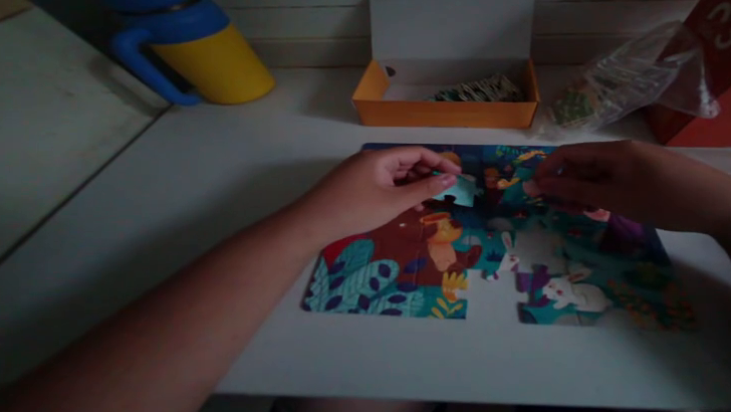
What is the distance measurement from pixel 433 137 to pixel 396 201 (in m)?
0.157

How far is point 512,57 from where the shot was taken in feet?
1.131

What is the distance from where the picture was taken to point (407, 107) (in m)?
0.367

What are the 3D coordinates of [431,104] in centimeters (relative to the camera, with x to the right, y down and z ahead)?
(7.6, -16.2, 35.4)

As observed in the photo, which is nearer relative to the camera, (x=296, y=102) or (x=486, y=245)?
(x=486, y=245)

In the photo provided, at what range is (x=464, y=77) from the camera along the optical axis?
39.1 cm

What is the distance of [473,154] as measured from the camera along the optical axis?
0.343m

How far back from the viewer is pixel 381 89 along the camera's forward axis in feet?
1.428

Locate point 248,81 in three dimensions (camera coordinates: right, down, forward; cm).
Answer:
(-16.9, -23.5, 46.3)

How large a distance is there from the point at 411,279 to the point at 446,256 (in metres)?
0.039

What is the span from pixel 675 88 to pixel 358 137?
35.6cm

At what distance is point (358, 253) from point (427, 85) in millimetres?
311

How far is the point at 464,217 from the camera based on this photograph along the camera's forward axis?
1.012 ft

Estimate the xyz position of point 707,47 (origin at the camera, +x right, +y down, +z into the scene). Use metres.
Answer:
(0.312, -0.185, 0.184)

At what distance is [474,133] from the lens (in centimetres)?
35.6

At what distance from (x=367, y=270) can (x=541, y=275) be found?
153mm

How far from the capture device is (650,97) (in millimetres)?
214

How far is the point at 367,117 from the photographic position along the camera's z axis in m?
0.400

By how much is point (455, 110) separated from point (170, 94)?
370 mm
